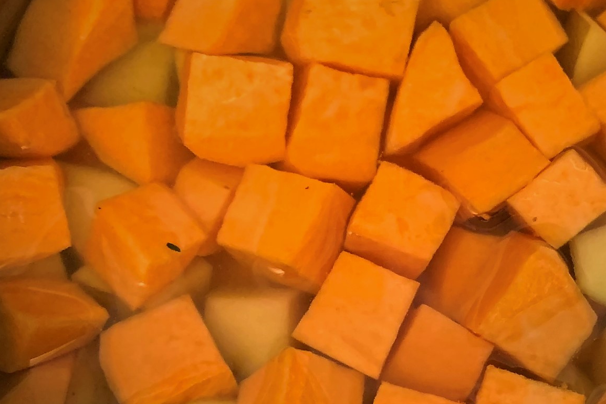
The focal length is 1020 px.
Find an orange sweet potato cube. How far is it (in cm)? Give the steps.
Position in the image: (531, 307)
Edges: (503, 239), (559, 372)
Size in the image = √((559 − 503)² + (372 − 239)²) = 144 px
Actual size ≈ 3.3 cm
Distance from the camera = focal length × actual size / size in the image = 1020 × 3.3 / 144 = 23.4 cm
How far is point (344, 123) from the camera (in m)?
0.24
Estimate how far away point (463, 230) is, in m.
0.25
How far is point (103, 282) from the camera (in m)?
0.24
